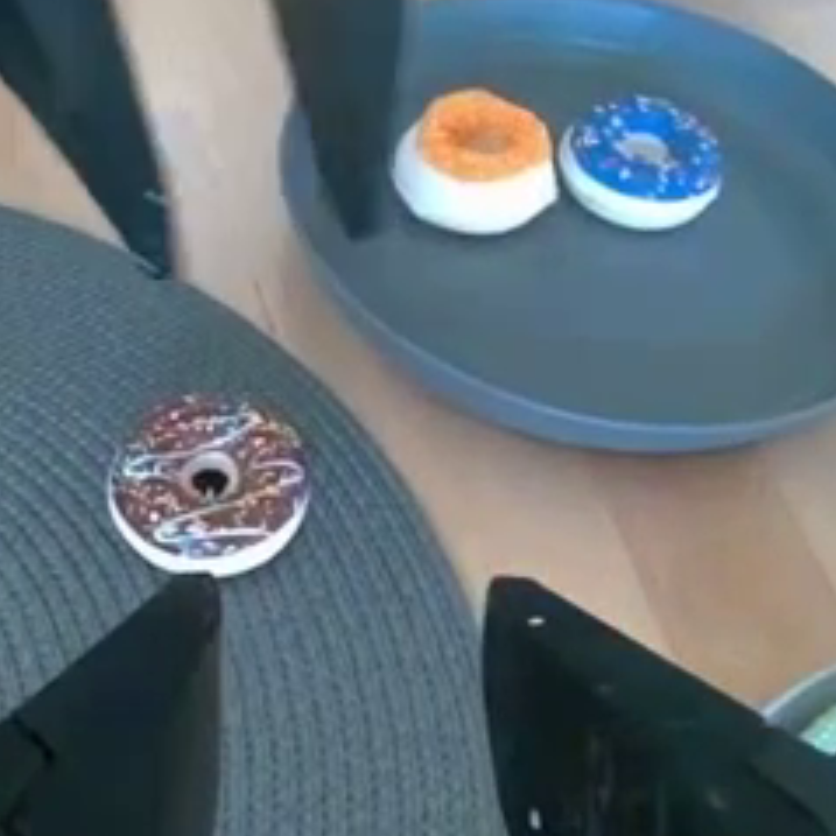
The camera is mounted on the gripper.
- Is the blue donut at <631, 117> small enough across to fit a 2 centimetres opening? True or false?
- False
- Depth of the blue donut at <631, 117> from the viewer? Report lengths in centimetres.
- 35.6 centimetres
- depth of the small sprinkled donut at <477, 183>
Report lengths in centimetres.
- 33.1 centimetres
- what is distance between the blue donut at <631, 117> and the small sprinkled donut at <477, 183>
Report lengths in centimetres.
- 6.6 centimetres
